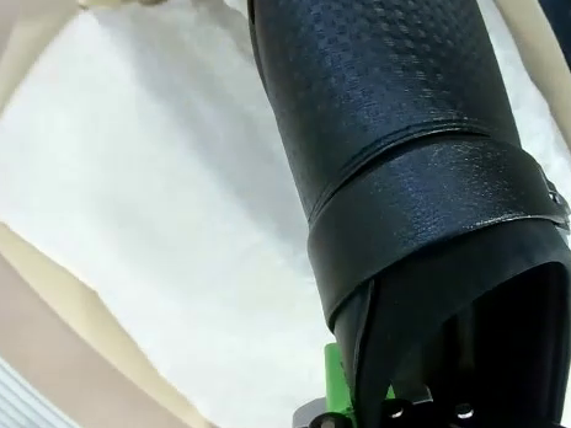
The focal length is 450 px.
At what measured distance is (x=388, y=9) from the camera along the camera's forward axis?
0.105 meters

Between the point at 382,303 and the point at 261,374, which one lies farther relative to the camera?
the point at 261,374

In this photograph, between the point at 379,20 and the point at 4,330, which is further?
the point at 4,330

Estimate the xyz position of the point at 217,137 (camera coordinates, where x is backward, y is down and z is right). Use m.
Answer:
(-0.231, -0.040, -0.036)

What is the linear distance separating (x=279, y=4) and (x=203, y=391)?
0.356 meters

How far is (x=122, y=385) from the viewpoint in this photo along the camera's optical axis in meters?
0.431

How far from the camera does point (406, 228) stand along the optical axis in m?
0.090

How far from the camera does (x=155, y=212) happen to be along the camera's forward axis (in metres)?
0.275

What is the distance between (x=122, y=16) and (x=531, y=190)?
20.0 centimetres

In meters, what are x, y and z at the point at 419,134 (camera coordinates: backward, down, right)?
(-0.096, -0.018, 0.030)

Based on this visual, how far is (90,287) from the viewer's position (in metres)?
0.365

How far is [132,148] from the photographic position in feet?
0.813

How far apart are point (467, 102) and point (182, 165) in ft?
0.565

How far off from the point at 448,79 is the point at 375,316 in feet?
0.195

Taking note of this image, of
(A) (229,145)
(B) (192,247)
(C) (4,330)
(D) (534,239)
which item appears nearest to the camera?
(D) (534,239)

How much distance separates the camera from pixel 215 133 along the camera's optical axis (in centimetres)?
23.2

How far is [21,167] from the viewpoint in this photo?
29.2 cm

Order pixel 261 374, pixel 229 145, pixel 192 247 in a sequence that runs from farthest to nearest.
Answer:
pixel 261 374
pixel 192 247
pixel 229 145

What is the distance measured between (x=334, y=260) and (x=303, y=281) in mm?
159

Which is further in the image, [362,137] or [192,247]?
[192,247]

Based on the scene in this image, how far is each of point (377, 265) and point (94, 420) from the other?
0.488m

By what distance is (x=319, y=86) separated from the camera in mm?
109

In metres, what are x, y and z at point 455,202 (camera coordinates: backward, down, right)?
(-0.088, -0.002, 0.035)
